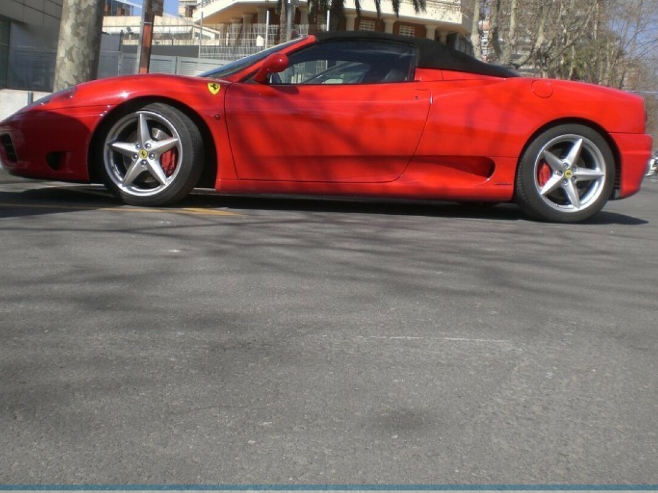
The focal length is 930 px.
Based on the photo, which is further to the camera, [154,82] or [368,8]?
[368,8]

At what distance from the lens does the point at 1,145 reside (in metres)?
6.69

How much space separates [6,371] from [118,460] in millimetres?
722

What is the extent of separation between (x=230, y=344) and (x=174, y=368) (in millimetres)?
302

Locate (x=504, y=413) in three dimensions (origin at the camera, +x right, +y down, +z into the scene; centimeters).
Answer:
(48, 46, 255)

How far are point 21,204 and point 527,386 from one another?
14.8 feet

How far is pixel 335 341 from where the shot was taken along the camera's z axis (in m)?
3.16

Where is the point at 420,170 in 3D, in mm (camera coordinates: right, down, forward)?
(638, -529, 6478)

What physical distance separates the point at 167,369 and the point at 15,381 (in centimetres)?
43

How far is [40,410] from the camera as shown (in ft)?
7.95

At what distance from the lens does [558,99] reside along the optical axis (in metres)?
6.58

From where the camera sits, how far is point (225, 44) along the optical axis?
57408 millimetres

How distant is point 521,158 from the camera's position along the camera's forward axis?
6610 millimetres

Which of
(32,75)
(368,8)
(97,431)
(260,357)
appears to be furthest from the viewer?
(368,8)

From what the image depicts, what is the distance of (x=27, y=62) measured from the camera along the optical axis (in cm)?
2904

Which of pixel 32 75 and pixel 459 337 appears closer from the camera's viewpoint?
pixel 459 337

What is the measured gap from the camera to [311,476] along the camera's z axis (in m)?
2.11

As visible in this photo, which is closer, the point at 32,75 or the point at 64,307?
the point at 64,307

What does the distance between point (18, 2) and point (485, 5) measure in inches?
727

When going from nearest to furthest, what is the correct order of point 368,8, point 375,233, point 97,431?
point 97,431 < point 375,233 < point 368,8

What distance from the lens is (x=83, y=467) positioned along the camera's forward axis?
6.92 feet

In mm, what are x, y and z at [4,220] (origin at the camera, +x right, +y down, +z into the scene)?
(-1930, -158, 5529)

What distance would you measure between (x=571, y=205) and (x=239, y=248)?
301 centimetres
